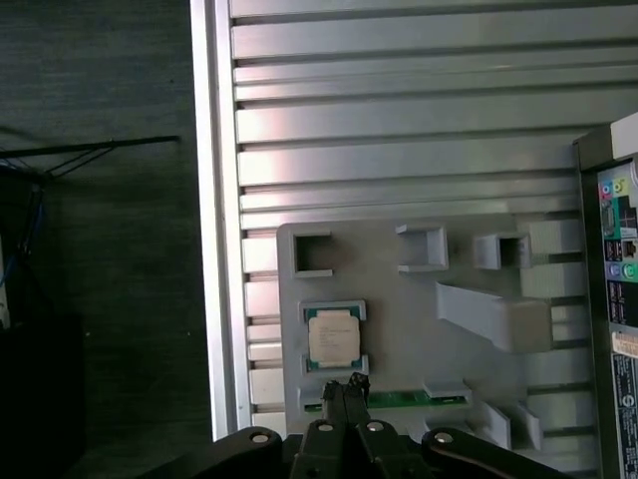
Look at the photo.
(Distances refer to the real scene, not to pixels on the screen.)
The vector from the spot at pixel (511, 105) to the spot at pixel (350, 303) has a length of 0.237 m.
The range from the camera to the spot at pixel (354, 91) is 0.366 m.
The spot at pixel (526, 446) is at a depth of 0.320 m.
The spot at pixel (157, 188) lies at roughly 1.202 m from the camera.
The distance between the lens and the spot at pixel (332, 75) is 0.366 m.
